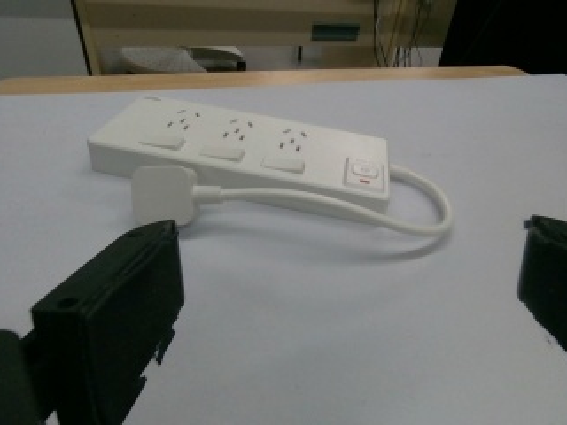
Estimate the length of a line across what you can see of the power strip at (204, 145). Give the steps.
Real span ≈ 21.2 cm
Opposite edges: (99, 131), (389, 171)
Span in pixels = √((389 − 99)² + (171 − 131)²) = 293 px
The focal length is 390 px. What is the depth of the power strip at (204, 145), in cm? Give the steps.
Distance from the camera = focal length × real span ÷ span in pixels = 390 × 21.2 ÷ 293 = 28.2 cm
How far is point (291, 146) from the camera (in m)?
0.294
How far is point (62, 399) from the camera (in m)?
0.062
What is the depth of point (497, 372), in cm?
19.7
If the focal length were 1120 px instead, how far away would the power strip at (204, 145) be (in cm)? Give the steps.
Distance from the camera = focal length × real span ÷ span in pixels = 1120 × 21.2 ÷ 293 = 81.0 cm
